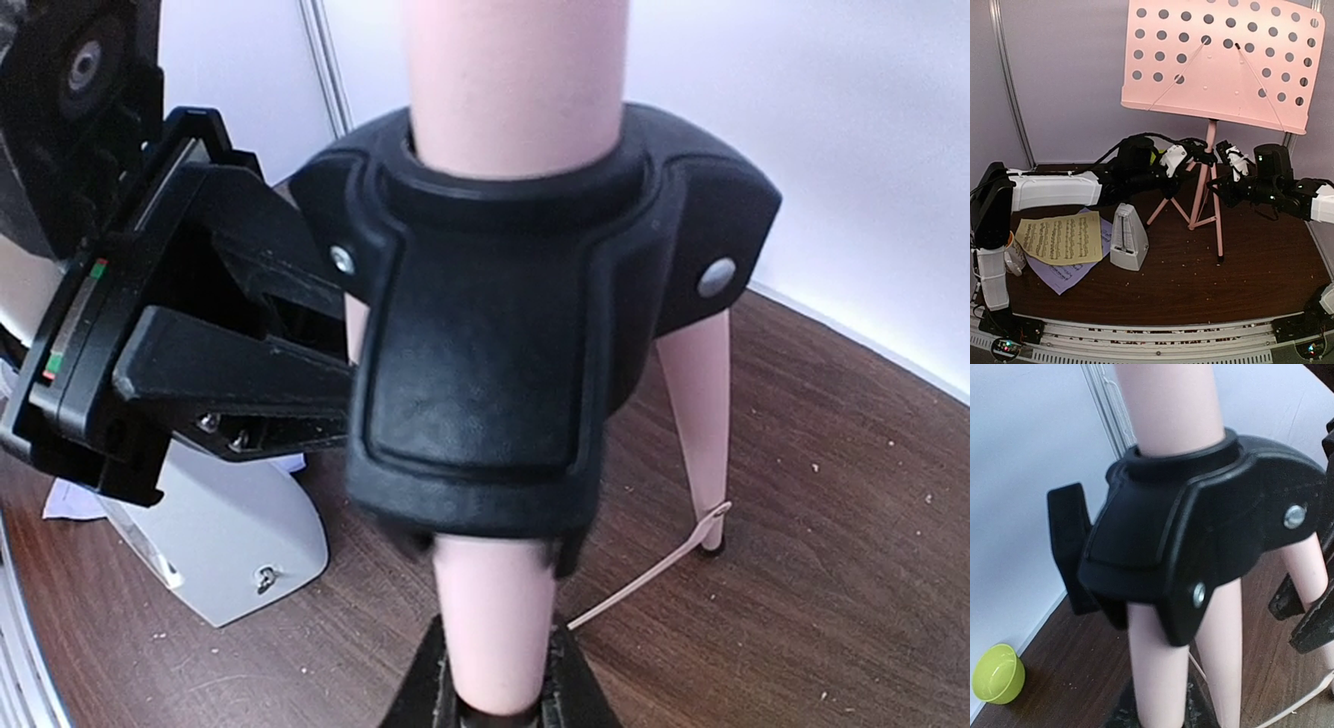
You point straight at the hub near (516, 334) after moving 0 mm right and 73 mm up.
